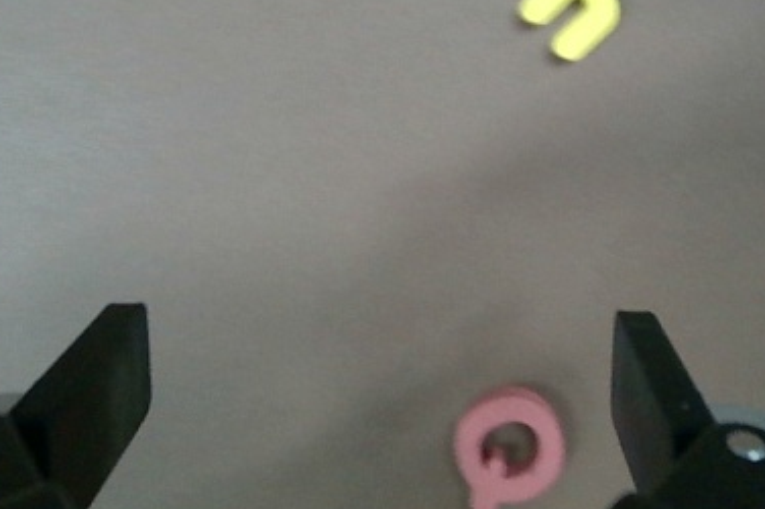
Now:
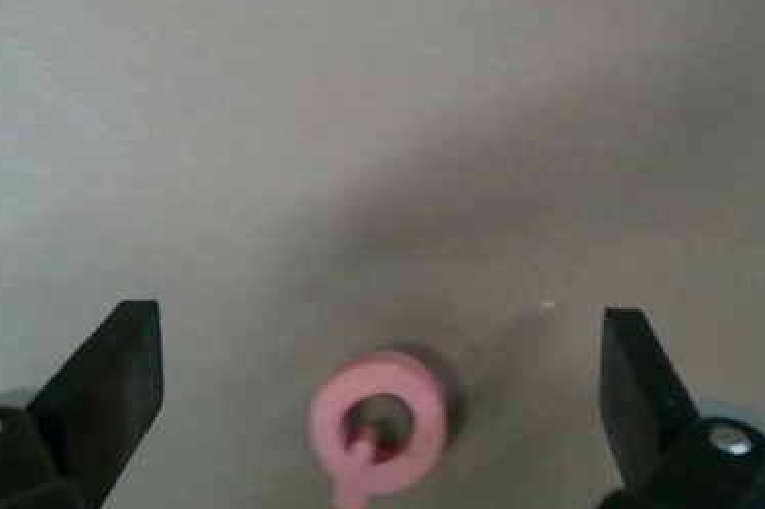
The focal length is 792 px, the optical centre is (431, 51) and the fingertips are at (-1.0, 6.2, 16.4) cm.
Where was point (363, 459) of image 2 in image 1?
[496, 474]
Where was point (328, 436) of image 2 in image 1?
[469, 456]
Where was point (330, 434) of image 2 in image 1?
[470, 455]
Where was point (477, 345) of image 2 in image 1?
[588, 385]
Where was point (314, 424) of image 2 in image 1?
[458, 444]
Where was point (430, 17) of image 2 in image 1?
[566, 124]
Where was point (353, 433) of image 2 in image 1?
[487, 453]
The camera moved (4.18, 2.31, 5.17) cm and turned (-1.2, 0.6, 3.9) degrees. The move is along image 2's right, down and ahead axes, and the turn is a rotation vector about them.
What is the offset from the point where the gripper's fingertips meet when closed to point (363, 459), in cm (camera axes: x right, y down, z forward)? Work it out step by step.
Match in image 1: (496, 474)
Lens distortion: small
With the camera's turn undone = (496, 474) rotated by (1.2, -0.6, -3.9) degrees = (515, 447)
Disparity in x = 515 - 363 = 152 px
Pixels from centre = 515 - 431 = 84 px
Depth = (focal length × move right - pixels from centre × move ahead) / disparity = (792 × 4.18 - 84 × 5.17) / 152 = (3310.56 - 434.28) / 152 = 2876.28 / 152 = 18.9 cm
Right of the camera = (x - centre x) × depth / focal length = (363 - 431) × 18.9 / 792 = -1.6 cm
Down from the camera = (y - centre y) × depth / focal length = (459 - 51) × 18.9 / 792 = 9.7 cm
Offset = (right, down, depth) - fingertips = (-1.6, 9.7, 18.9) - (-1.0, 6.2, 16.4) = (-0.6, 3.5, 2.5) cm
Would closing now pinch that exact spot? no
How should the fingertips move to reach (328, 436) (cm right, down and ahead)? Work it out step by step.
Match in image 1: (469, 456)
Lens distortion: small
With the camera's turn undone = (469, 456) rotated by (1.2, -0.6, -3.9) degrees = (487, 432)
Disparity in x = 487 - 328 = 159 px
Pixels from centre = 487 - 431 = 56 px
Depth = (focal length × move right - pixels from centre × move ahead) / disparity = (792 × 4.18 - 56 × 5.17) / 159 = (3310.56 - 289.52) / 159 = 3021.04 / 159 = 19.0 cm
Right of the camera = (x - centre x) × depth / focal length = (328 - 431) × 19.0 / 792 = -2.5 cm
Down from the camera = (y - centre y) × depth / focal length = (436 - 51) × 19.0 / 792 = 9.2 cm
Offset = (right, down, depth) - fingertips = (-2.5, 9.2, 19.0) - (-1.0, 6.2, 16.4) = (-1.5, 3.0, 2.6) cm
Would closing now pinch that exact spot? no
